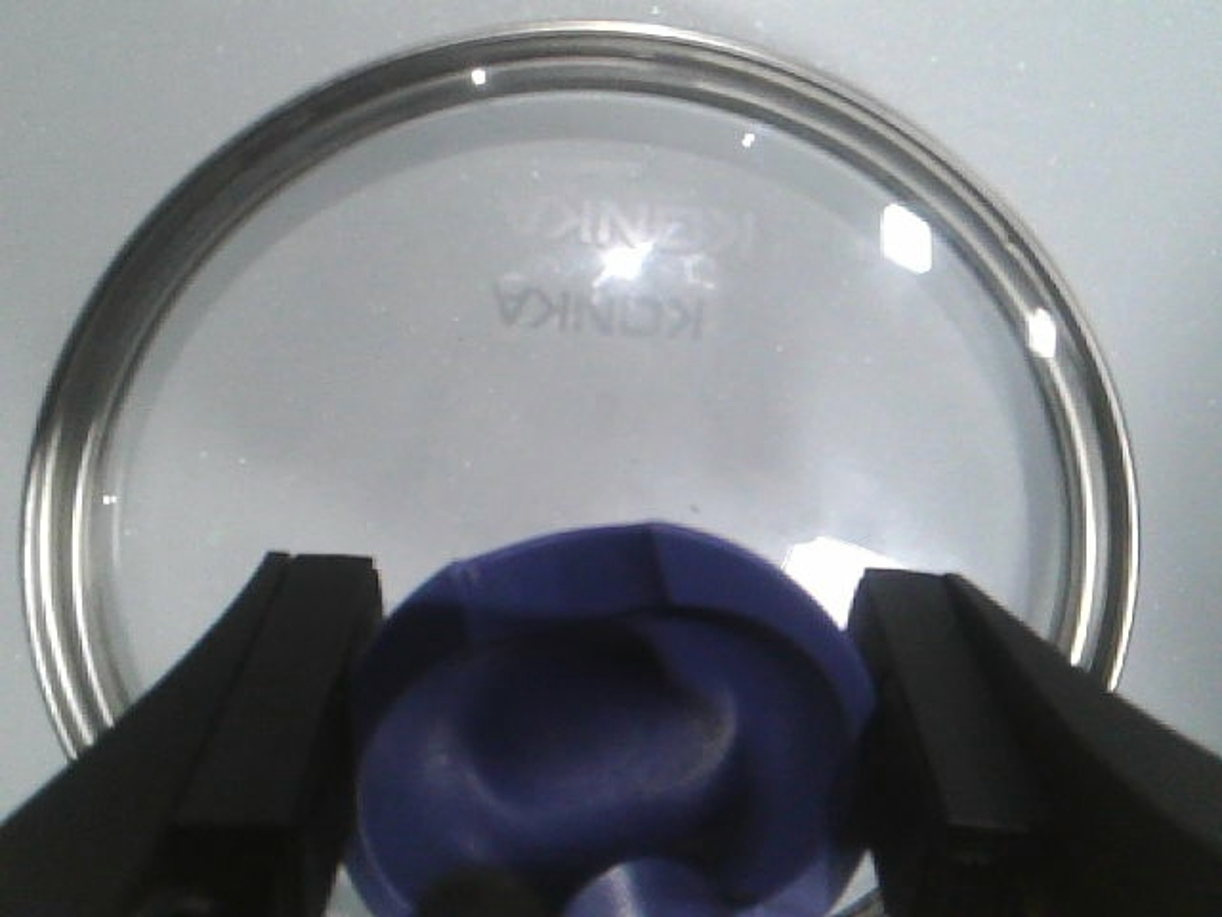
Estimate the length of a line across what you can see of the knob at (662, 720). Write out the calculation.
Actual size ≈ 5.1 cm
Endpoints: (356, 720), (869, 720)
Size in pixels = 869 - 356 = 513 px
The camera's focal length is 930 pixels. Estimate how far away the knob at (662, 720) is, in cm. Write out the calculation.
Distance = focal length × actual size / size in pixels = 930 × 5.1 / 513 = 9.2 cm
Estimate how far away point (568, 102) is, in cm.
14.4
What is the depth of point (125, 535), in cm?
15.5
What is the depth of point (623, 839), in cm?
9.7
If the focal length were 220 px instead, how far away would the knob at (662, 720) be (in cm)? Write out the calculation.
Distance = focal length × actual size / size in pixels = 220 × 5.1 / 513 = 2.2 cm
